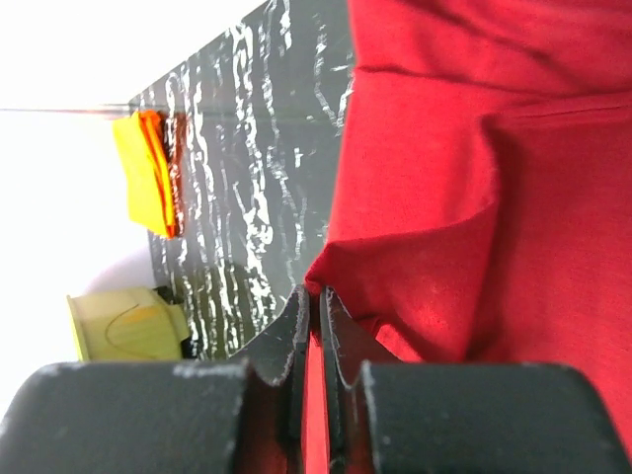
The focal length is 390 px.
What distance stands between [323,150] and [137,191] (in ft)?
1.747

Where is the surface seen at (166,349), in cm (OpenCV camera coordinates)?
(-26.6, 18.7, 66.7)

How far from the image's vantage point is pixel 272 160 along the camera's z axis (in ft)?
1.181

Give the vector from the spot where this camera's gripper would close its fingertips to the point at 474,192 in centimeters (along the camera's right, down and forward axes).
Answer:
(7.2, -4.2, 2.7)

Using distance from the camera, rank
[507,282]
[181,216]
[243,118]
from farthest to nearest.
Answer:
[181,216]
[243,118]
[507,282]

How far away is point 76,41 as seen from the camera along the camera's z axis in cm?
41.2

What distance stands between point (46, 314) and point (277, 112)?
72.9cm

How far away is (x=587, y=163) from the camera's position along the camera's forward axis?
14.7 centimetres

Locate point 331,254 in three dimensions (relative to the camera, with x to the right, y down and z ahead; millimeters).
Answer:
(4, 5, 152)

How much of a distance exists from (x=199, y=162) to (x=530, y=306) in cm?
44.5

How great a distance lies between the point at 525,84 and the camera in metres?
0.163

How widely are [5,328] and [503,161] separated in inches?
36.27

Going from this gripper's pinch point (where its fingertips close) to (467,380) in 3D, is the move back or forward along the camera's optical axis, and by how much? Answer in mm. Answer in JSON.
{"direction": "back", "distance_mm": 116}

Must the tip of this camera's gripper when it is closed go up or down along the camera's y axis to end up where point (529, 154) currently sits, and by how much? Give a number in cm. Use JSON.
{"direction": "up", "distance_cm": 5.6}

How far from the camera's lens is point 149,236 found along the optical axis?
2.694ft

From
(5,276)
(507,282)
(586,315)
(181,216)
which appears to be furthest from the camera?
(5,276)

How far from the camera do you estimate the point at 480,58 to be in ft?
0.579

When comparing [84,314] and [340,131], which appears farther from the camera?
[84,314]

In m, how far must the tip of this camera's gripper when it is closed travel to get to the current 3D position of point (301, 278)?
0.205

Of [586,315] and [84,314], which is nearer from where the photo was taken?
[586,315]

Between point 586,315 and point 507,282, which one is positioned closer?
point 586,315

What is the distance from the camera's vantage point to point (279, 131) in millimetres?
340

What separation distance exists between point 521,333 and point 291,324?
0.397 ft

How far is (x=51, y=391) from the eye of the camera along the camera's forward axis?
0.032 m

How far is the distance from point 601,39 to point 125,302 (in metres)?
0.740

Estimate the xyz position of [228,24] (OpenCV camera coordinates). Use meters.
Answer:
(-0.091, -0.216, 0.382)

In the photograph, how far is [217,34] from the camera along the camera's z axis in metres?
0.405
